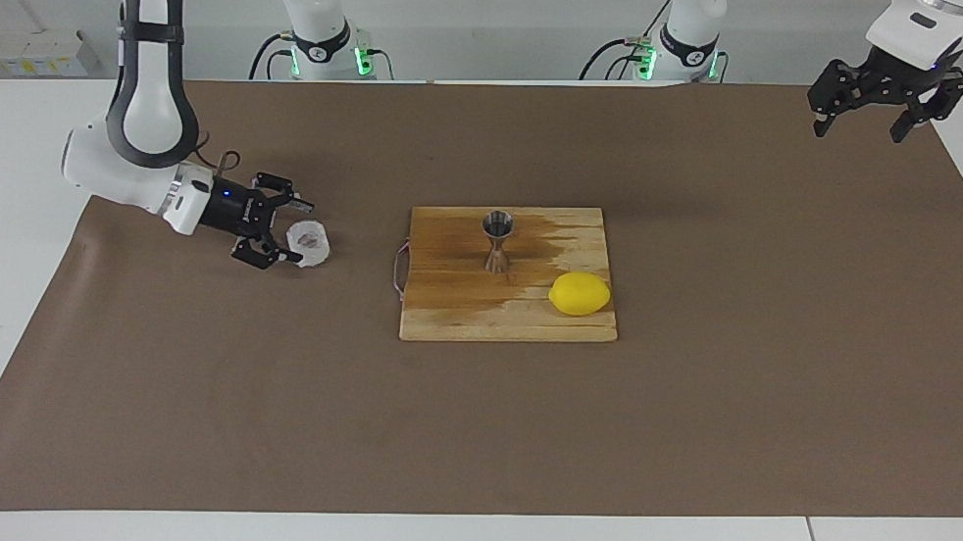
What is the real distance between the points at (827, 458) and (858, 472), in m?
0.04
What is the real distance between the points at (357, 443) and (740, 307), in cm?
61.4
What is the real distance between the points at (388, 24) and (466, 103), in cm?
81.9
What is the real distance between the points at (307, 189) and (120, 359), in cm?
38.4
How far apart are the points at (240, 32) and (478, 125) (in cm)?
113.5
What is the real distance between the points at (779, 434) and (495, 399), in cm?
39.8
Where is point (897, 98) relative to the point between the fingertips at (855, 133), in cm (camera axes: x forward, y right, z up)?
-6.8, 0.6, 3.2
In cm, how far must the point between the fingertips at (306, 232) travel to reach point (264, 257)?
9.3
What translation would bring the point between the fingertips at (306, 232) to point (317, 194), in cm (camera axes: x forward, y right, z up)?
9.5, -1.0, 6.2
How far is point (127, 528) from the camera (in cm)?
76.6
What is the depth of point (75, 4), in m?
1.80
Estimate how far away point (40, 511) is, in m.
0.77
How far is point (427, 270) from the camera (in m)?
0.97
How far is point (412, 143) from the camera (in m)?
1.15
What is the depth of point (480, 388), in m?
0.87
